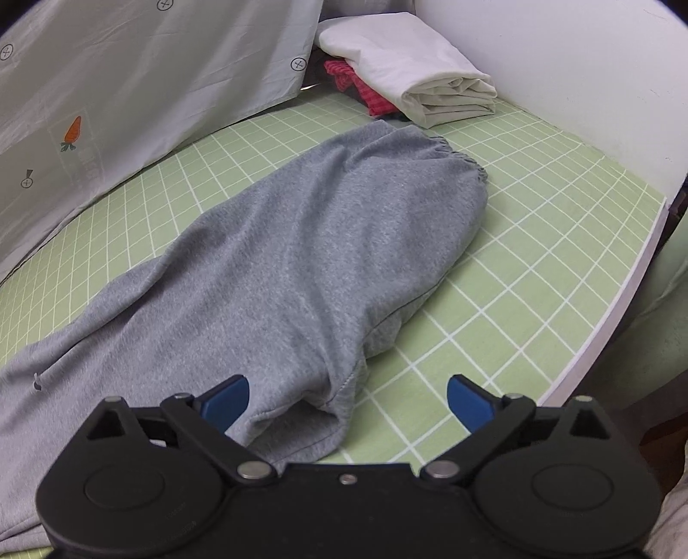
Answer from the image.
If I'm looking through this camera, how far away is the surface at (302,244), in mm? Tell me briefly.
From where the picture was taken, the surface at (302,244) is about 265 mm away.
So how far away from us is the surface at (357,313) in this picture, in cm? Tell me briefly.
Measured from the camera, the surface at (357,313) is 21.2 cm away.
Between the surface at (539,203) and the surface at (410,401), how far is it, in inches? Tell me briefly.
The Euclidean distance from the surface at (410,401) to the surface at (539,203) measures 11.0 in.
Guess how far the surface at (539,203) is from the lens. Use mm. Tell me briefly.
In this image, the depth of the surface at (539,203) is roughly 320 mm.
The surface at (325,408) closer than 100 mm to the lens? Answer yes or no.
No
